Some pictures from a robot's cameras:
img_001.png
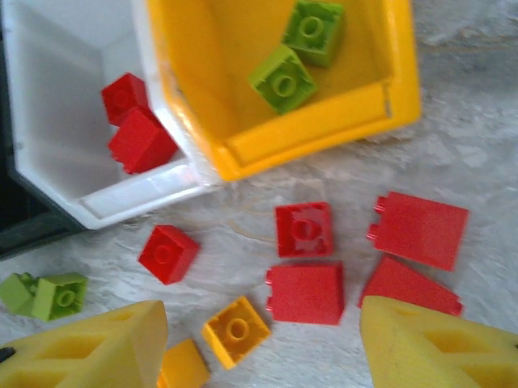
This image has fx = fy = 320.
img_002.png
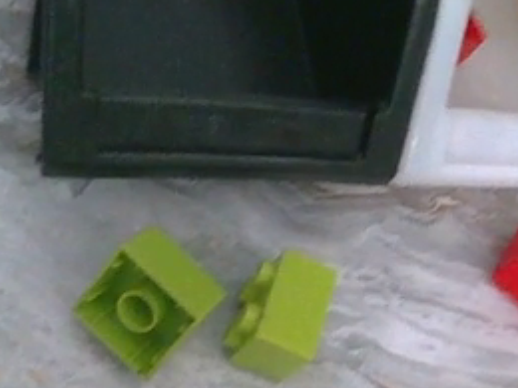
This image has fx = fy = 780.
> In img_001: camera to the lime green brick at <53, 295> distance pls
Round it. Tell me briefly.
It's roughly 10 in from the lens.
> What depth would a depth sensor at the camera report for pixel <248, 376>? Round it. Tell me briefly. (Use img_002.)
Maybe 10 in.
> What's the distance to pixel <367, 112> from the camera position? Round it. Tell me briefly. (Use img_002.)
Roughly 11 in from the viewpoint.
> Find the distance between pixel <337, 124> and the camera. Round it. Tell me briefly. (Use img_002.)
I'd say 10 in.
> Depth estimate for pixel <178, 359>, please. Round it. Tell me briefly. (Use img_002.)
About 10 in.
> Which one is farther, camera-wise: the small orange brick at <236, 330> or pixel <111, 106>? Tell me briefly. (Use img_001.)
Pixel <111, 106>, it's more distant.
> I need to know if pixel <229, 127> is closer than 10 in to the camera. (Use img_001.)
yep
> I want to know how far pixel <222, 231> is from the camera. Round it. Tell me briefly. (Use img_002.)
Somewhere near 11 in.
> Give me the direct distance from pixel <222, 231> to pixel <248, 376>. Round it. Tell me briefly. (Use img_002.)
Estimated: 2 in.
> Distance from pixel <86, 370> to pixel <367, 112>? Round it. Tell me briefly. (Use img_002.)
I'd say 5 in.
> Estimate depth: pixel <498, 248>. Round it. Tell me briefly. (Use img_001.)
I'd say 7 in.
